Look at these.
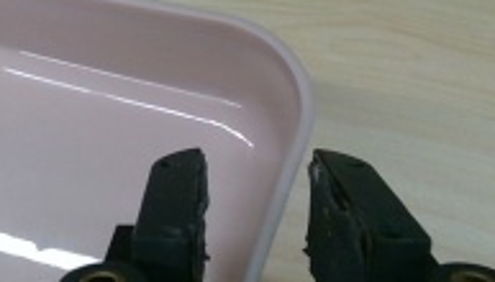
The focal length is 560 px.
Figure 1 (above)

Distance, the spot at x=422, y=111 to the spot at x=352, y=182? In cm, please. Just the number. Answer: 14.0
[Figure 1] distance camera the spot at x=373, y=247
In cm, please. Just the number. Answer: 7.5
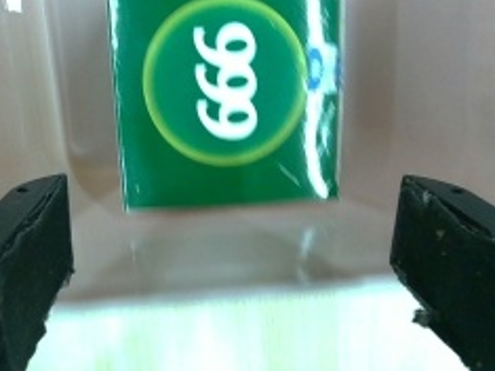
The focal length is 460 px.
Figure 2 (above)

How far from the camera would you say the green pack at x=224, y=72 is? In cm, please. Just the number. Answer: 14.5
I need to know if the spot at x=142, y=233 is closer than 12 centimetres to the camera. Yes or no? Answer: No.
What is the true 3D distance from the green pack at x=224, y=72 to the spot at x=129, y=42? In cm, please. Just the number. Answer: 3.1
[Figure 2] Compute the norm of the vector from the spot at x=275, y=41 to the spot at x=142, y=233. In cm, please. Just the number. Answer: 13.4
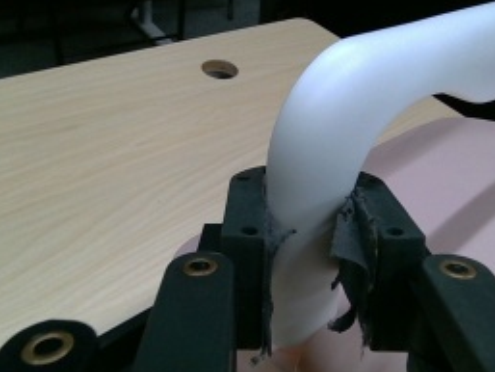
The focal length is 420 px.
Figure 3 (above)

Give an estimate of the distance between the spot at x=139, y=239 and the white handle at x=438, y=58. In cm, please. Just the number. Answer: 30.1
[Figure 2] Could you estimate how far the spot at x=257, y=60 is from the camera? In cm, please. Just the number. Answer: 14.6
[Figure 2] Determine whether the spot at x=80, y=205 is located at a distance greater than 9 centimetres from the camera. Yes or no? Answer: Yes.
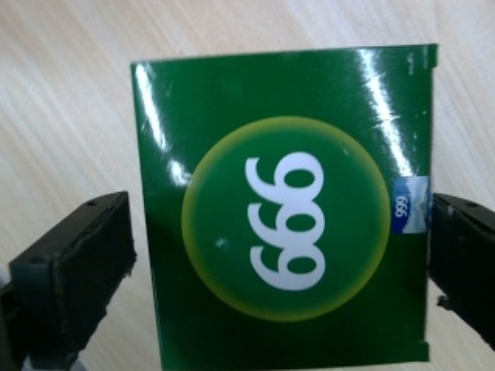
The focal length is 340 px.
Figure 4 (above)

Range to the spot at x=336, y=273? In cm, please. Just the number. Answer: 10.0
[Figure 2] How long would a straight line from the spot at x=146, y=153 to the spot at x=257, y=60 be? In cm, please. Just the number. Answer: 4.7
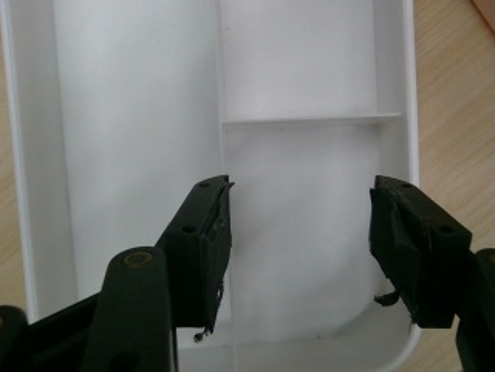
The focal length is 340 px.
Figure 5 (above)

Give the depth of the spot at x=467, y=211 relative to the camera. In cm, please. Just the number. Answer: 16.0
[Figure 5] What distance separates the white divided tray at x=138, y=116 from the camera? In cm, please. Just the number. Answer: 16.1
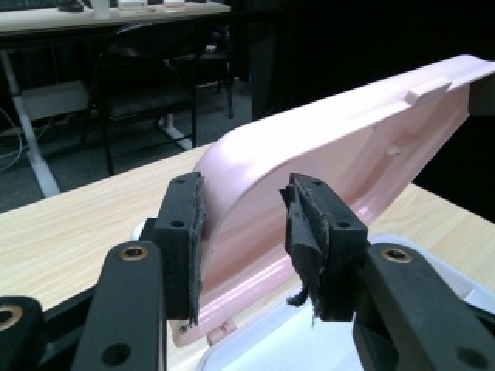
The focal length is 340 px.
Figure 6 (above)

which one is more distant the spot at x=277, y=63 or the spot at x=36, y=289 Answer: spot at x=277, y=63
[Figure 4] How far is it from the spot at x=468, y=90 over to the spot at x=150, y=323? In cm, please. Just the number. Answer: 19.1
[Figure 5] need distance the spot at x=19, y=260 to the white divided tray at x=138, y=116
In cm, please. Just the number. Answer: 8.8
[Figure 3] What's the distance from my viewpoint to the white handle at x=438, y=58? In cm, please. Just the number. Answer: 9.2
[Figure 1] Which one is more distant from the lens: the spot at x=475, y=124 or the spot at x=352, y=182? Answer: spot at x=475, y=124
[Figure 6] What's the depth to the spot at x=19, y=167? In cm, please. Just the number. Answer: 158.6
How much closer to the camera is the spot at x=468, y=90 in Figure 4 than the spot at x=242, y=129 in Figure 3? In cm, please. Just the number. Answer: 32.1
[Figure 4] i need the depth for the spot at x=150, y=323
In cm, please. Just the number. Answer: 17.2
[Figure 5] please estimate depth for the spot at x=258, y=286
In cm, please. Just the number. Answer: 16.4
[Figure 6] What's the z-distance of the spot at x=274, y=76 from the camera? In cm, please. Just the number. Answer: 151.1
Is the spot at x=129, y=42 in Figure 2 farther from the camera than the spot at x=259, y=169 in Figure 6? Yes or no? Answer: Yes.
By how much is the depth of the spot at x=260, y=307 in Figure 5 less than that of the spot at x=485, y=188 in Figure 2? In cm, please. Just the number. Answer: 10.0
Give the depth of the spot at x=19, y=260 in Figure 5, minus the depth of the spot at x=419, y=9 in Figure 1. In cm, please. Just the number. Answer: -7.7
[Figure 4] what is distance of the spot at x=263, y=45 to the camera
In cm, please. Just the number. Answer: 15.2
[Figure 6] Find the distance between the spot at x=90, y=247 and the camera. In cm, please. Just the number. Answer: 42.7
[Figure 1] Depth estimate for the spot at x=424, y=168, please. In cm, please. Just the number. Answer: 21.3
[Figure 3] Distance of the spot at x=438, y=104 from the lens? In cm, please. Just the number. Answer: 58.5
